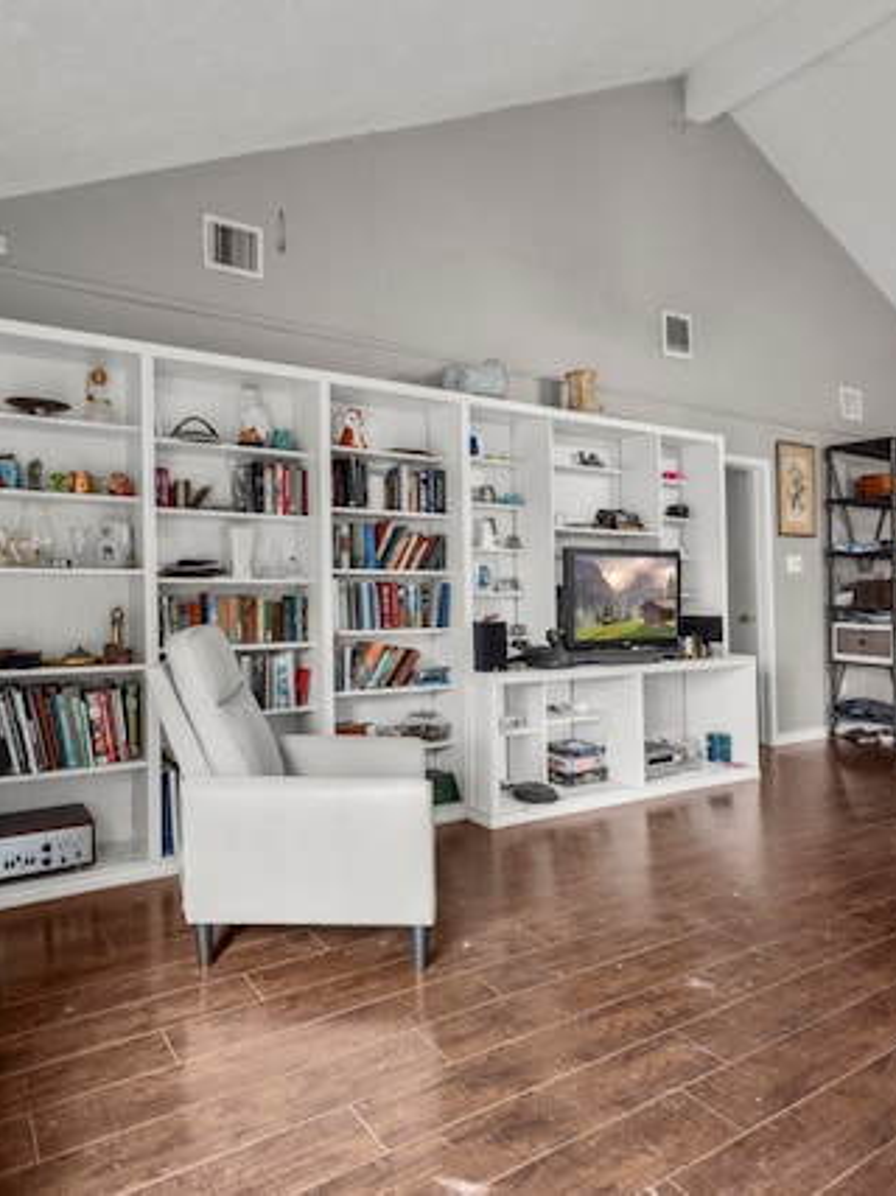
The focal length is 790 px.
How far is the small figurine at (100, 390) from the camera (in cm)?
323.4
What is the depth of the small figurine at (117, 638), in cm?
316.0
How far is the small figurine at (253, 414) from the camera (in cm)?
356.6
